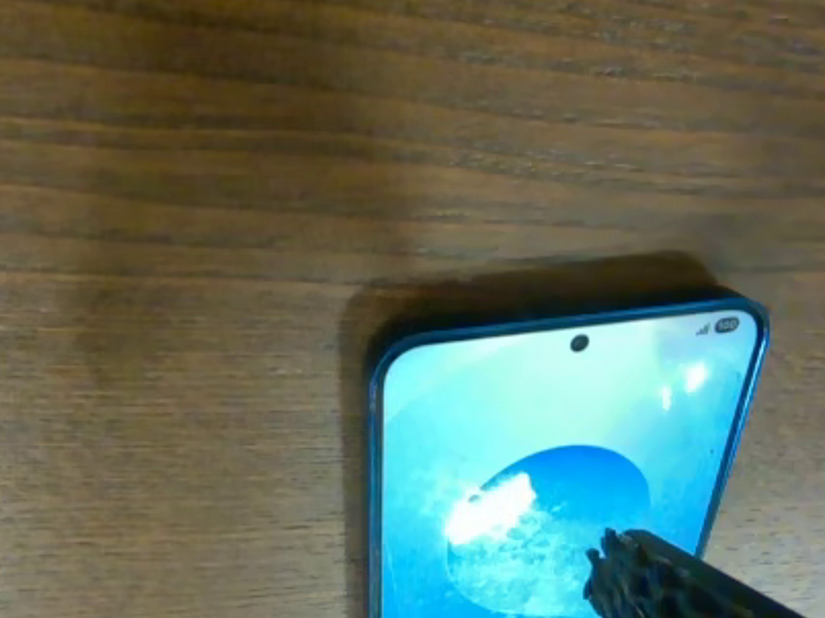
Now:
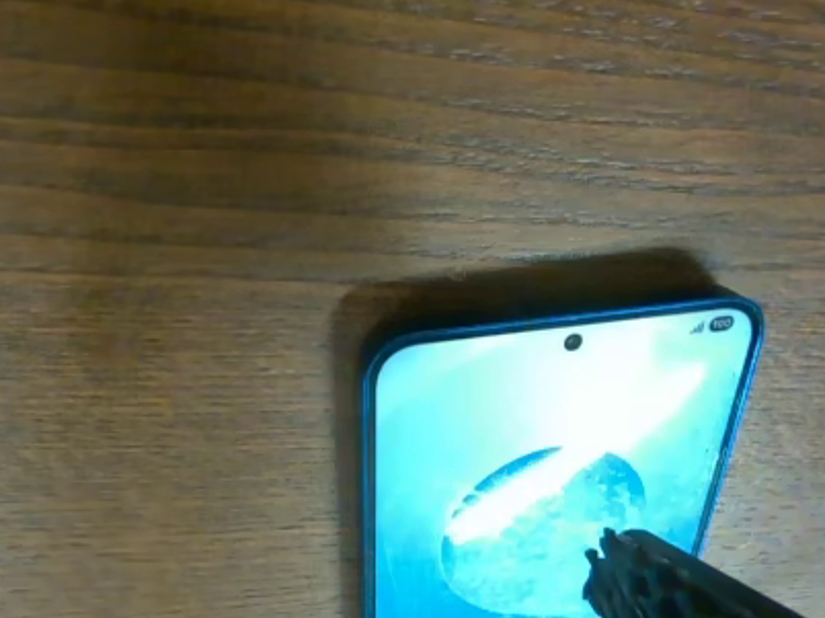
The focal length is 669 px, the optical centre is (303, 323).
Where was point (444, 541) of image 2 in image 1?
[449, 541]
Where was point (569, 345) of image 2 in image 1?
[575, 346]
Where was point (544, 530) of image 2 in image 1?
[549, 531]
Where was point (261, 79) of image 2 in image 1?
[272, 80]
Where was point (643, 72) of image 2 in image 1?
[650, 75]
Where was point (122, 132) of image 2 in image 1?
[133, 133]
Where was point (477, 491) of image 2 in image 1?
[482, 491]
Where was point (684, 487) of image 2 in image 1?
[688, 488]
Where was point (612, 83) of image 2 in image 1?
[620, 86]
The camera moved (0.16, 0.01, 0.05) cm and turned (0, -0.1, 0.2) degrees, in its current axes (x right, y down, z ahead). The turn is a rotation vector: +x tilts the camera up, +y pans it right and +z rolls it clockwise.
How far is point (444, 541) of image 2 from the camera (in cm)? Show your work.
In image 1: (449, 541)
Lens distortion: small
Corrected for the turn = (449, 541) rotated by (0, 0.1, -0.2) degrees = (451, 541)
Disparity in x = 451 - 444 = 7 px, too small to triangulate
Estimated depth ≈ 13.3 cm
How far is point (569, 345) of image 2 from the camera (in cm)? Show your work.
In image 1: (575, 346)
Lens distortion: small
Corrected for the turn = (575, 346) rotated by (0, 0.1, -0.2) degrees = (576, 345)
Disparity in x = 576 - 569 = 7 px, too small to triangulate
Estimated depth ≈ 11.7 cm
